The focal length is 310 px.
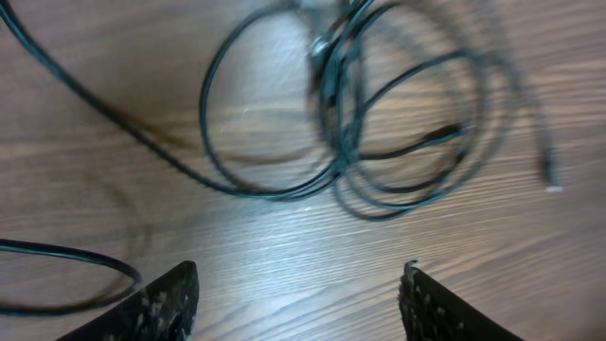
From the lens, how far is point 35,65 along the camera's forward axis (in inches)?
6.74

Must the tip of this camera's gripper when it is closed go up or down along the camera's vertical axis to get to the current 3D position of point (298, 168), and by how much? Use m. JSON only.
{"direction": "up", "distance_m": 0.036}

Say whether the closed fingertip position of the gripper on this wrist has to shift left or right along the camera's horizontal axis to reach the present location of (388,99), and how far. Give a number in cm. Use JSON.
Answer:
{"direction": "right", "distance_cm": 6.2}

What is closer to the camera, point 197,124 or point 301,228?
point 197,124

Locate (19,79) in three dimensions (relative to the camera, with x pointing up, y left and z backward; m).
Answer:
(0.052, 0.161, -0.172)

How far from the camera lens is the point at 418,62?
21.6cm

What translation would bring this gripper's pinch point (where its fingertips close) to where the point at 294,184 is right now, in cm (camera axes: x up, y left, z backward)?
(2.4, 0.6, -13.3)

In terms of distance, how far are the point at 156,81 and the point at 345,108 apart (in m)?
0.12

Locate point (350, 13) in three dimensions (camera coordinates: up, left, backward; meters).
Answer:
(0.101, -0.030, -0.196)

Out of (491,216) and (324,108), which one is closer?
(324,108)

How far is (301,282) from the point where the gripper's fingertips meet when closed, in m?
0.18

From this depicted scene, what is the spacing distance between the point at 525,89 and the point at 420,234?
0.471 feet

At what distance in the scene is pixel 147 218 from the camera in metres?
0.21

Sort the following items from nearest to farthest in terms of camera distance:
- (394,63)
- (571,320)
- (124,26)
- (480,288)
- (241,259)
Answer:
1. (124,26)
2. (394,63)
3. (241,259)
4. (480,288)
5. (571,320)

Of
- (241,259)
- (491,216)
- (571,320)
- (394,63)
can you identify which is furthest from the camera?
(571,320)

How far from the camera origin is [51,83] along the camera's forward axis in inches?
6.92

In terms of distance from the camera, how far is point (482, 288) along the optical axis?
31.3 centimetres

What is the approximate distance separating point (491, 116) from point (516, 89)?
2.7cm

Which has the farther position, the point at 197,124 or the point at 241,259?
the point at 241,259

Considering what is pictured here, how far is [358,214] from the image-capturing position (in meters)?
0.25

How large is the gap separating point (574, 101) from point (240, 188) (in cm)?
28.3

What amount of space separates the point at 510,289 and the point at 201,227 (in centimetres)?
32.1

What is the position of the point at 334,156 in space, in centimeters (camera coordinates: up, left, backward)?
(1.1, -2.3, -22.8)

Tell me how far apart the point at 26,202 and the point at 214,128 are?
0.13 m

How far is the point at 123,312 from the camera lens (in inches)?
2.45

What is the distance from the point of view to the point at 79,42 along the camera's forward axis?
0.563 ft

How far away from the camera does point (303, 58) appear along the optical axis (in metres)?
0.20
